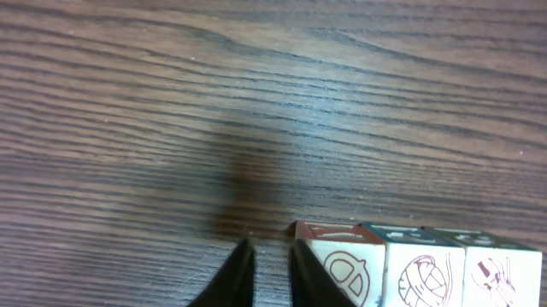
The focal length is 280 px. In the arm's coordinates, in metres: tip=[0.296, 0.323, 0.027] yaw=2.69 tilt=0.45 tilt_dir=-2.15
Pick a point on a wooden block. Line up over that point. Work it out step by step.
Wooden block: at (502, 277)
Going straight down, the gripper lands at: (266, 229)
Gap right in the picture ≈ 0.085 m
Gap up in the picture ≈ -0.010 m
Picture right, in the arm's axes = (cos(yaw), sin(yaw)) = (cos(2.69), sin(2.69)) = (-0.900, 0.436)
Picture up, in the arm's axes = (-sin(yaw), cos(yaw)) = (-0.436, -0.900)
Move = gap right × picture right + gap up × picture up = 0.085 × (-0.900, 0.436) + (-0.010) × (-0.436, -0.900) = (-0.072, 0.046) m
New position = tip + move = (0.296, 0.323) + (-0.072, 0.046) = (0.224, 0.369) m
Distance to move = √((-0.072)² + 0.046²) = 0.085 m
Lined up before moving (within 0.02 m)? 0.085 ≥ 0.02, so no
